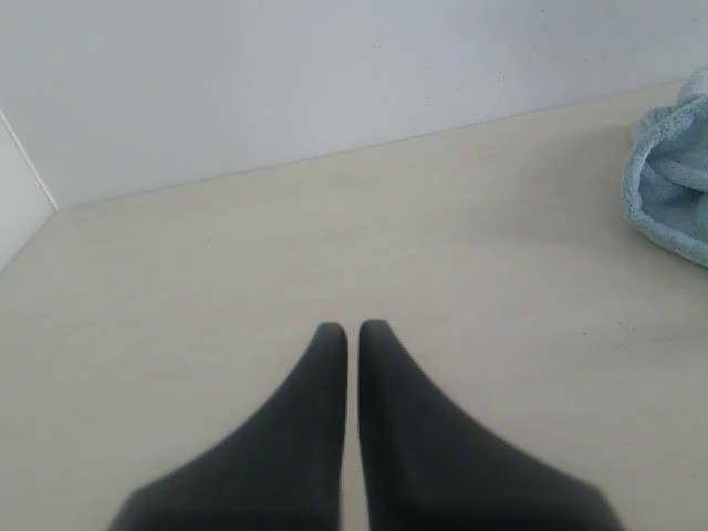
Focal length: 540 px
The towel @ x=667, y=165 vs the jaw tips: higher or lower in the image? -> higher
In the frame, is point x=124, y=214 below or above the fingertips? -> above
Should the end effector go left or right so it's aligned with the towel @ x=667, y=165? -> right
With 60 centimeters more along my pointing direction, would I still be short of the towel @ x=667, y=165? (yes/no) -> no
